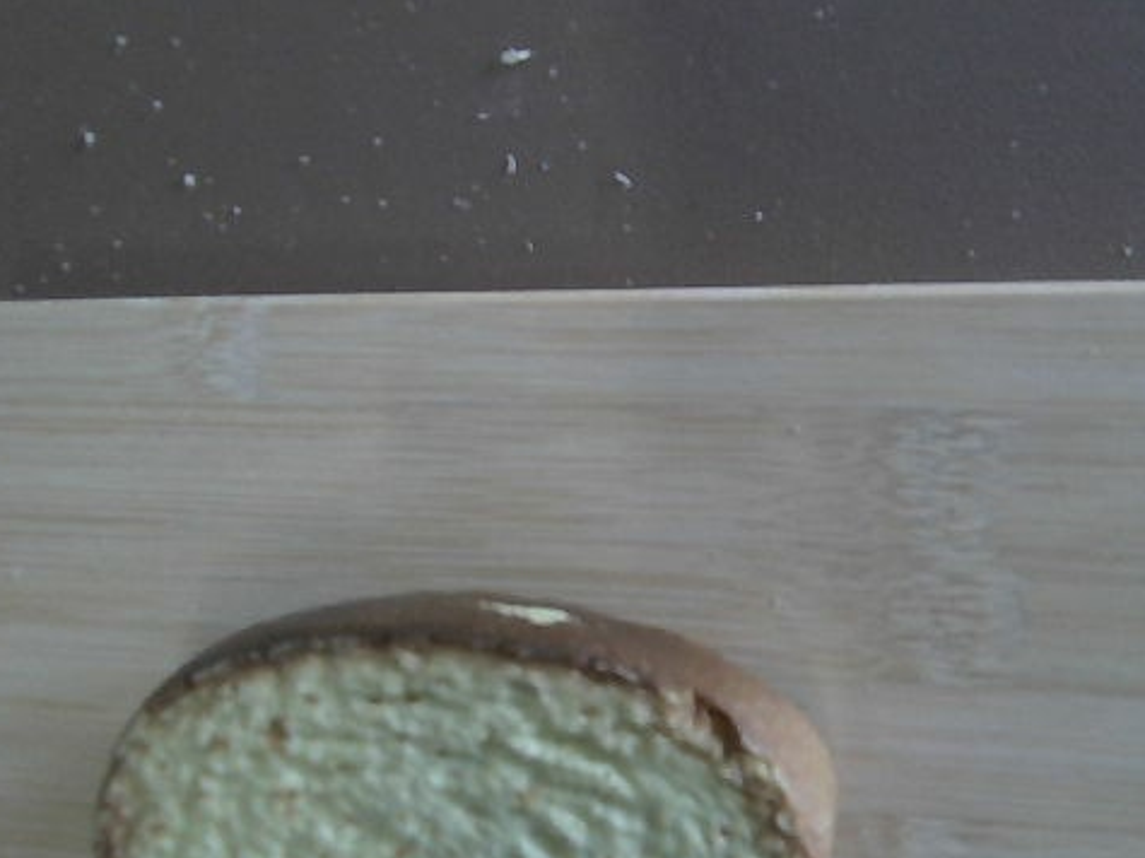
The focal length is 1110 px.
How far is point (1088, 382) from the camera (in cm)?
14.9
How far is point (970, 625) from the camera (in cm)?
15.4
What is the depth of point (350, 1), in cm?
18.5
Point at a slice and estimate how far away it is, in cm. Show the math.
Location: (449, 832)
Endpoints: (100, 833), (830, 833)
Size in pixels = 830 − 100 = 730 px
Actual size ≈ 10.4 cm
Depth = focal length × actual size / size in pixels = 1110 × 10.4 / 730 = 15.8 cm
